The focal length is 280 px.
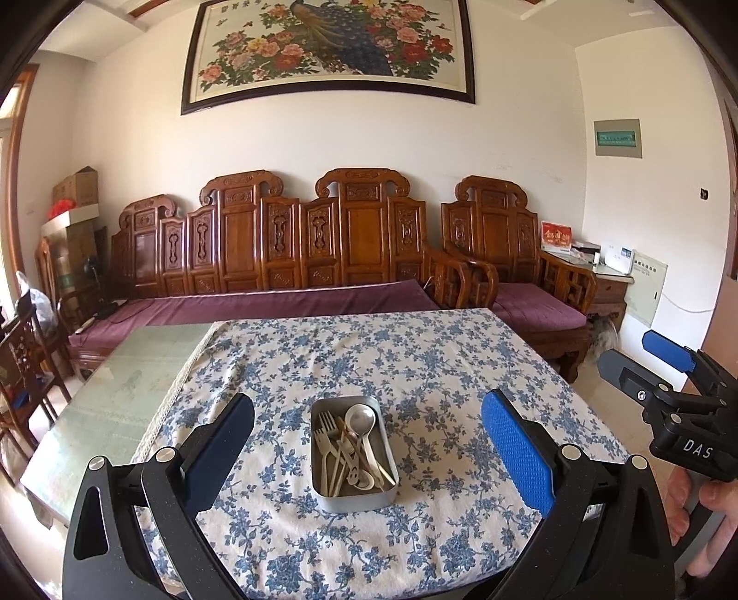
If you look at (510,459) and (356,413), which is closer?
(510,459)

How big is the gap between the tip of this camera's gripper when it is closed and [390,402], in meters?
0.47

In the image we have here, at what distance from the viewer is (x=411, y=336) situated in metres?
0.82

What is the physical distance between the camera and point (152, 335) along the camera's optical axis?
78.8cm

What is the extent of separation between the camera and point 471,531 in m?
0.30

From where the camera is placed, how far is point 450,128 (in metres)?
1.39

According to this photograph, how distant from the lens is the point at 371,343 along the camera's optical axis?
789 millimetres

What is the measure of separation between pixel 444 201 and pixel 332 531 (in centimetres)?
167.0

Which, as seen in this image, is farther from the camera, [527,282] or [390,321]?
[527,282]

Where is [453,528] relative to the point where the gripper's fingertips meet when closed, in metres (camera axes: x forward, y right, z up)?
(0.177, 0.121, -0.272)

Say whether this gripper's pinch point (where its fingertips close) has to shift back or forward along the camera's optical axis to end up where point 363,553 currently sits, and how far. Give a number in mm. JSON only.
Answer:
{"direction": "forward", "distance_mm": 149}

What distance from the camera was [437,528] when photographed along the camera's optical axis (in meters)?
0.31

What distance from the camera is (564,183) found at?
1.54 metres

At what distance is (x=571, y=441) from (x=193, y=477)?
619mm

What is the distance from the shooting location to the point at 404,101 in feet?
4.27

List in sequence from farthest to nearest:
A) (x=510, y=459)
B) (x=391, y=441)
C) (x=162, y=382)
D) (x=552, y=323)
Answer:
(x=552, y=323) → (x=162, y=382) → (x=391, y=441) → (x=510, y=459)

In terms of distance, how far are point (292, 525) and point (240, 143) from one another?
1.74m

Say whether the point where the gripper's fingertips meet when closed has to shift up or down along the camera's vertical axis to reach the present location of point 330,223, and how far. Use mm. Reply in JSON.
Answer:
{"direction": "up", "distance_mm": 531}

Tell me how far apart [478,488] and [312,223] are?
4.709 feet

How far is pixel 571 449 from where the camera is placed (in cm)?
6.5

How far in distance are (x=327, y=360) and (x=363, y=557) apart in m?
0.49

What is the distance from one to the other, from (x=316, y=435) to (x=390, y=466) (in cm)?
14.5

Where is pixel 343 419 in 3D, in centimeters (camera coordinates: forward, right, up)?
(51.9, -4.8, -20.3)

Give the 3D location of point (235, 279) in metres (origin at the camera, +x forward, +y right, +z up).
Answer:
(1.484, -0.760, 0.198)

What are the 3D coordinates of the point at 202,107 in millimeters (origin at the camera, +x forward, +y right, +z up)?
(1142, -999, 1243)

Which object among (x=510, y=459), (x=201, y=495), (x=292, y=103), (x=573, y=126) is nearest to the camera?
(x=201, y=495)

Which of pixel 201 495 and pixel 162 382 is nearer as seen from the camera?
pixel 201 495
